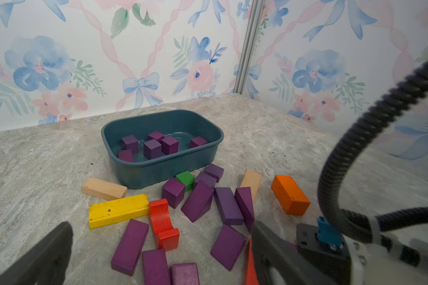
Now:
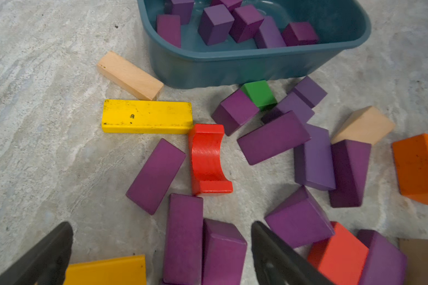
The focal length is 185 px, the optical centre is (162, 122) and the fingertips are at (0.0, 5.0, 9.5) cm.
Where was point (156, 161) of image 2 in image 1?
[128, 235]
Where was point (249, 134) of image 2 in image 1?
[186, 202]
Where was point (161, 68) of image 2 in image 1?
[123, 178]
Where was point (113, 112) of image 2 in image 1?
[95, 211]
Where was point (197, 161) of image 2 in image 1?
[156, 225]
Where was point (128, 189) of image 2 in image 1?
[111, 260]
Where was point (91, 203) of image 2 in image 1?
[84, 282]
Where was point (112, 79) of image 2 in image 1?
[92, 193]
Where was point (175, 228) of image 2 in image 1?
[149, 273]
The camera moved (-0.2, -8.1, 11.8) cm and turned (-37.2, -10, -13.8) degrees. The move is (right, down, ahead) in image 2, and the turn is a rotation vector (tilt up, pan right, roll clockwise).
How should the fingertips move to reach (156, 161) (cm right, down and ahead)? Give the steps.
Same point in image 1: (128, 235)
Lens distortion: small, but non-square pixels can throw off triangulation
Estimated depth: about 16.7 cm
Right of the camera: about -0.5 cm
Down from the camera: about 3.3 cm
Offset = (right, down, depth) - fingertips = (-0.5, 3.3, 16.7) - (0.0, 5.0, 9.5) = (-0.5, -1.7, 7.2) cm
Is that point where the fingertips would close? no
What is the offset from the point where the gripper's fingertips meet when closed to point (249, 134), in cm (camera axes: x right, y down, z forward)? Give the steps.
Same point in image 1: (186, 202)
Lens distortion: small, but non-square pixels can throw off triangulation
Estimated depth: about 19.0 cm
Right of the camera = (x - centre x) * depth / focal length = (249 - 162) * 19.0 / 185 = 8.9 cm
Down from the camera = (y - centre y) * depth / focal length = (134 - 122) * 19.0 / 185 = 1.2 cm
Offset = (right, down, depth) - fingertips = (8.9, 1.2, 19.0) - (0.0, 5.0, 9.5) = (8.9, -3.8, 9.5) cm
Is that point where the fingertips would close? no
